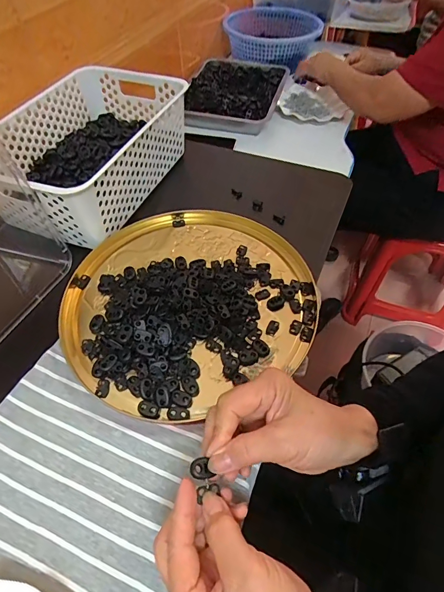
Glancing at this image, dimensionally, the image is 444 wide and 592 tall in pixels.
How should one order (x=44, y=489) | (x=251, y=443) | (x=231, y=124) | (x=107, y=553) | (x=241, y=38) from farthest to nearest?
(x=241, y=38) → (x=231, y=124) → (x=44, y=489) → (x=107, y=553) → (x=251, y=443)

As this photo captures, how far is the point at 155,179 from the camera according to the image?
584 millimetres

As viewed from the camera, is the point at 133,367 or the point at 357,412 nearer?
the point at 357,412

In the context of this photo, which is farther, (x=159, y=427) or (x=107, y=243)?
(x=107, y=243)

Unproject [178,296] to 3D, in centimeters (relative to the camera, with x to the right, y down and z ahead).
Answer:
(-5.0, 0.0, 42.2)

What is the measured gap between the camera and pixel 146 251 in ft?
1.64

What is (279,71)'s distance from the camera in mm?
1016

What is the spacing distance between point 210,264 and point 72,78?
412 millimetres

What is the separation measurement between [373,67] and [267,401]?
44.68 inches

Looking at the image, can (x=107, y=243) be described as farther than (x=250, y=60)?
No

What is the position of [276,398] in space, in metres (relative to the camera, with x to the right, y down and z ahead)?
(0.041, 0.078, 0.282)

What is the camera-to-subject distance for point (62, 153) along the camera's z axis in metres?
0.57

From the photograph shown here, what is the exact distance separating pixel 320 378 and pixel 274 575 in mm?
1120

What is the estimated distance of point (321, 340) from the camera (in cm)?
128.4

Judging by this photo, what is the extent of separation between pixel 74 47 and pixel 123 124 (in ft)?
0.47

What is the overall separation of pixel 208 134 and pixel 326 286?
2.970 feet

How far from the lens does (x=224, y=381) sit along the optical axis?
0.38 metres

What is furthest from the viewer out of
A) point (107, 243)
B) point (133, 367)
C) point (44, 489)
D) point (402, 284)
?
point (402, 284)

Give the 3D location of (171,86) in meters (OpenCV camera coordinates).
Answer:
(-0.081, -0.335, 0.591)

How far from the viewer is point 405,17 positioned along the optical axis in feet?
3.68

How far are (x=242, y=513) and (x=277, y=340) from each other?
0.614 feet

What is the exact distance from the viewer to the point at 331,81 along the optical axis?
34.54 inches

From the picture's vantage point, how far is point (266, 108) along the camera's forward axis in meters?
0.92
